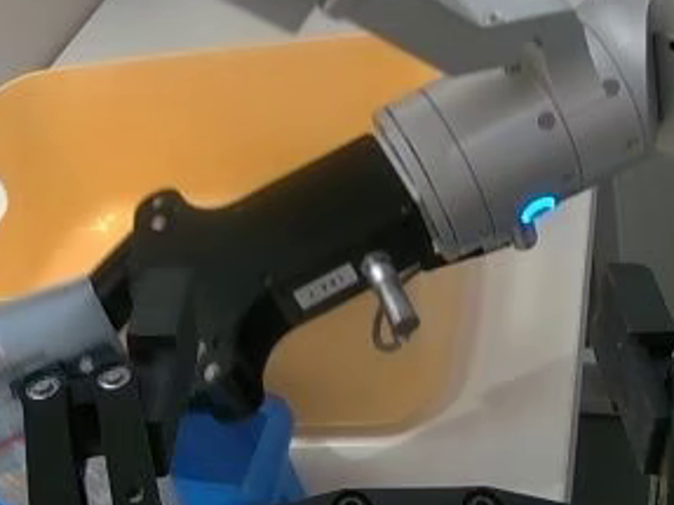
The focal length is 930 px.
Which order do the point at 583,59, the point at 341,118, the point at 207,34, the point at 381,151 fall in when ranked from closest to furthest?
1. the point at 583,59
2. the point at 381,151
3. the point at 341,118
4. the point at 207,34

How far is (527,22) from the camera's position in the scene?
9.76 inches

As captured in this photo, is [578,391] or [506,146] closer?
[506,146]

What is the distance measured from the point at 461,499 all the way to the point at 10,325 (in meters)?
0.180

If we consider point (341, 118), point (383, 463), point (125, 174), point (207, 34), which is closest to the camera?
point (383, 463)

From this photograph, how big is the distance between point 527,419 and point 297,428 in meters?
0.108

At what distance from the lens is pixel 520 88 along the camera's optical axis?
0.272 meters

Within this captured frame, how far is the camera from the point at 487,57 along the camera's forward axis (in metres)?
0.251

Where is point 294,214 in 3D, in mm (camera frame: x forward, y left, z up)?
(289, 13, 12)

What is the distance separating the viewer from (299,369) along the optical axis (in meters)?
0.401

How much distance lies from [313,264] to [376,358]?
0.127 metres

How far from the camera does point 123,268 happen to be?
307 millimetres

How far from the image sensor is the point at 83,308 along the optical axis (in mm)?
277

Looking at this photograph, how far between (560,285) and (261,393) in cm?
25.0

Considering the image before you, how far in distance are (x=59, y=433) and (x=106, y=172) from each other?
0.438 metres

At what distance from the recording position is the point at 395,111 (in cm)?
28.7

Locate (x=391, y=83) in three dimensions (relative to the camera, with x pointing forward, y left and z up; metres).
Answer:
(0.477, -0.028, 0.088)

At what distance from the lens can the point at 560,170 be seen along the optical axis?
276mm

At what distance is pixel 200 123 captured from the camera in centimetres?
52.7

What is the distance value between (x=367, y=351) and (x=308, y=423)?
0.208 feet

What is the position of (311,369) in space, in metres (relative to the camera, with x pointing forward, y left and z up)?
(0.400, 0.011, -0.050)

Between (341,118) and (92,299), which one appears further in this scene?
(341,118)

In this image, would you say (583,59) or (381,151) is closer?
(583,59)
